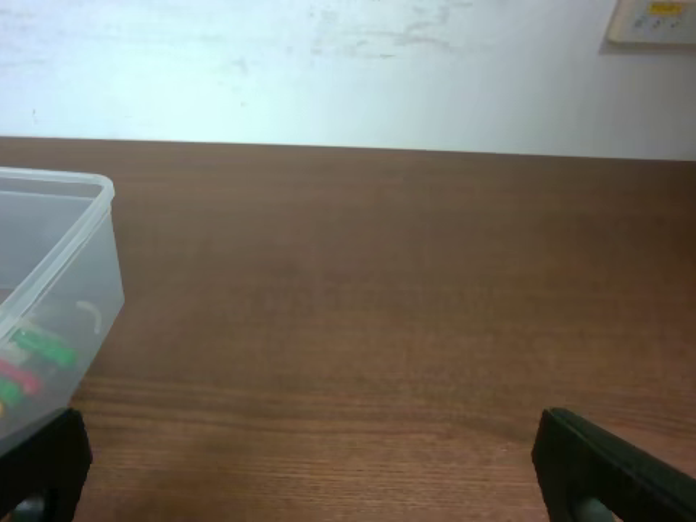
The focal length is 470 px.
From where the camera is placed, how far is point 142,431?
26.1 centimetres

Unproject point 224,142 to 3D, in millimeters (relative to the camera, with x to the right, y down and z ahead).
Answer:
(-161, -154, 599)

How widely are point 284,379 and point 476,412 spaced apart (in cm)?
12.1

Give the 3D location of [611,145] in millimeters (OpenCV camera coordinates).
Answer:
(344, -152, 647)

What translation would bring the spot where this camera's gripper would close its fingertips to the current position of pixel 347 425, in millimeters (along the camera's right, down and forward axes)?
(8, 63, 185)

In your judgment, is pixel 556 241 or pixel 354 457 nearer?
pixel 354 457

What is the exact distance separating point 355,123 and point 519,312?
0.335m

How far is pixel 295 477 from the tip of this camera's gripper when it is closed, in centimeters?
17.7

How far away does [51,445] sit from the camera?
0.256 feet

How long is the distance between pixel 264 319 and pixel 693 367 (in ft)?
0.998

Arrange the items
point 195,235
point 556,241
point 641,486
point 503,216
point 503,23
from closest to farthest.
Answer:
1. point 641,486
2. point 195,235
3. point 556,241
4. point 503,216
5. point 503,23

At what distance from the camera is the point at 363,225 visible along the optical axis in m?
0.464

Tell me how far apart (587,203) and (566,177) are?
0.216ft

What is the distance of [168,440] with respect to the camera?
0.259m

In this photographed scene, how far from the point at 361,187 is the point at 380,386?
0.899ft

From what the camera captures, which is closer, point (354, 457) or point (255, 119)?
point (354, 457)

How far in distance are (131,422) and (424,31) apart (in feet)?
1.659

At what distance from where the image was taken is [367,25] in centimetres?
54.0

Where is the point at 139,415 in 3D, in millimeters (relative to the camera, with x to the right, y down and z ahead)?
(-124, 92, 269)

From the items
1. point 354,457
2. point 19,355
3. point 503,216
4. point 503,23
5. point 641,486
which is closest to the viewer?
point 641,486

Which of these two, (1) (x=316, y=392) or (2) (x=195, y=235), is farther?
(2) (x=195, y=235)

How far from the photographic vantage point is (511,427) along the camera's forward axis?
292 millimetres

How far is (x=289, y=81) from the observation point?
568mm

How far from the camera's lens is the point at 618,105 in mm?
617

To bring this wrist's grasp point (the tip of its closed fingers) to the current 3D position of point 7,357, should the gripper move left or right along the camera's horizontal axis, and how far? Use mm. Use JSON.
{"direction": "left", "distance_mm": 147}

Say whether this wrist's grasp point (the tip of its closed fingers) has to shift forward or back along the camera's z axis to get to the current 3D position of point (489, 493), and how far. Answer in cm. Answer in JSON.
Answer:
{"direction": "forward", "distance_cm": 16.1}

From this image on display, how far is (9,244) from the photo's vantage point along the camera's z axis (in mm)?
321
